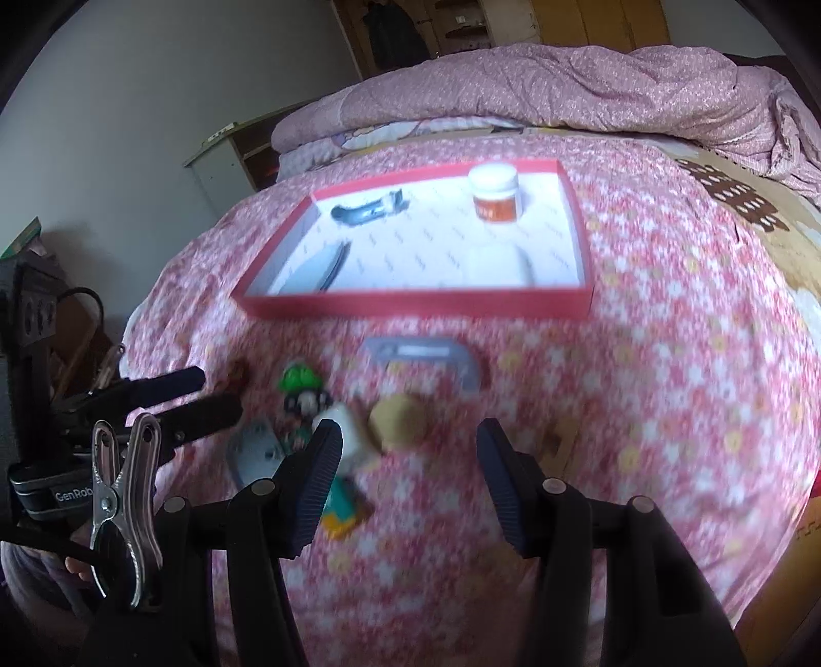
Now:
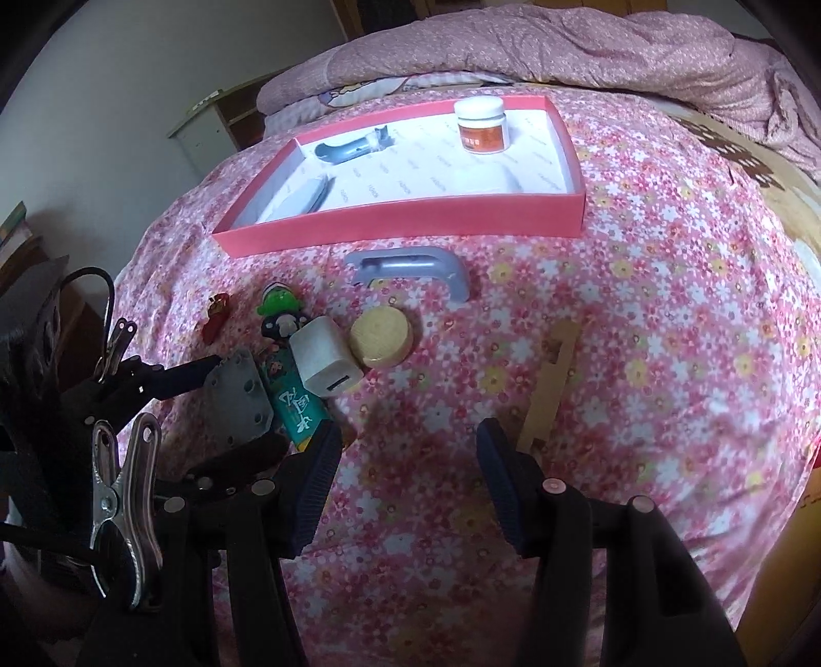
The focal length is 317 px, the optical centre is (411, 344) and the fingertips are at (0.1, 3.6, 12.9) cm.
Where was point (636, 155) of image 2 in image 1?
[645, 225]
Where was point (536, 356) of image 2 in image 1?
[538, 447]
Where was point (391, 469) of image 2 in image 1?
[405, 542]
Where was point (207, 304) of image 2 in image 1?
[226, 366]
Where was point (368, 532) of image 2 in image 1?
[384, 594]
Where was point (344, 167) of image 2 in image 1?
[359, 231]
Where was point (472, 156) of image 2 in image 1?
[486, 227]
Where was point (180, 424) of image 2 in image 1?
[203, 482]
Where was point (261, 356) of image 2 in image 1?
[284, 430]
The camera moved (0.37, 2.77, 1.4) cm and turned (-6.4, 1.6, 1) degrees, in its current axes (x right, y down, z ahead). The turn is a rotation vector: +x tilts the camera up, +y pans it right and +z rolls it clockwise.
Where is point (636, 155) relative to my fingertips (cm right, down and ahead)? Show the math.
Same point in image 1: (645, 225)
Lens distortion: too large to triangulate
Depth by eye ≈ 16.1 cm
Right of the camera ≈ 17.1 cm
Down from the camera ≈ -14.3 cm
From the fingertips = (right, down, depth) − fingertips = (17.1, -14.3, 16.1) − (0.1, 3.6, 12.9) = (17.0, -17.9, 3.2) cm
If I closed now, would that point be between the fingertips? no
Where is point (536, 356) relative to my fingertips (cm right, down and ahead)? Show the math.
Same point in image 1: (538, 447)
Lens distortion: too large to triangulate
Depth by eye ≈ 13.6 cm
Right of the camera ≈ 5.7 cm
Down from the camera ≈ 0.5 cm
From the fingertips = (right, down, depth) − fingertips = (5.7, 0.5, 13.6) − (0.1, 3.6, 12.9) = (5.6, -3.1, 0.7) cm
If I closed now, would that point be between the fingertips? no
